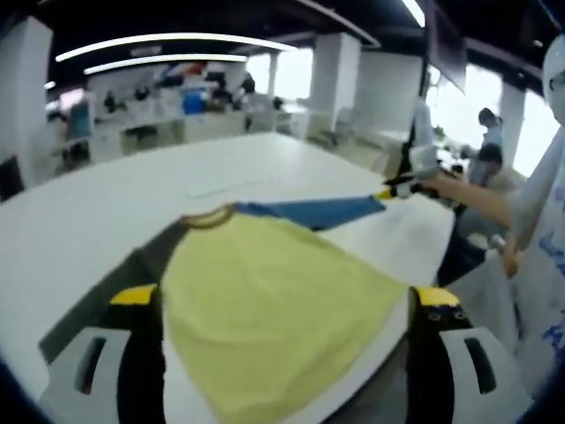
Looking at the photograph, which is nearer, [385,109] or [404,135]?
[404,135]

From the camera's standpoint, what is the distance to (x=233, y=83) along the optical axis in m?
4.71

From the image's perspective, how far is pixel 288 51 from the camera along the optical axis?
4.27 meters

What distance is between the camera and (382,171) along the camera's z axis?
238.9 cm

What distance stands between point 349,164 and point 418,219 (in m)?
0.46

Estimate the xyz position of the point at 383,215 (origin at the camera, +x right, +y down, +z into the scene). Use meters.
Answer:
(0.293, 0.013, 0.559)

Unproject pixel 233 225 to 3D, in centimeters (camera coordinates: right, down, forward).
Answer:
(-11.0, 3.0, 46.3)

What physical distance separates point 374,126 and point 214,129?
378.3cm

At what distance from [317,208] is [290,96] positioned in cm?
508.3

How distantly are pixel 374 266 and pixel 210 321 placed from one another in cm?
32.1

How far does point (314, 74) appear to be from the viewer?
3905mm

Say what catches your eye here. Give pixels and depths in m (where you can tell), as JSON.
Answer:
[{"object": "white table", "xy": [51, 227]}, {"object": "collar", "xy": [207, 217], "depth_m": 0.476}, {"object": "dark sleeve", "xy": [107, 297]}, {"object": "blue sleeve", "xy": [309, 209], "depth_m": 0.551}]

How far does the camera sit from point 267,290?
0.32 metres

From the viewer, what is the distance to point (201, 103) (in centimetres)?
217.6

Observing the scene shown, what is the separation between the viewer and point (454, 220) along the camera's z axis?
55.8cm

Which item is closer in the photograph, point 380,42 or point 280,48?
point 380,42

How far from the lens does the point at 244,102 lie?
2.48 metres

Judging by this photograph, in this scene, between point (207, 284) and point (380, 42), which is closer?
point (207, 284)
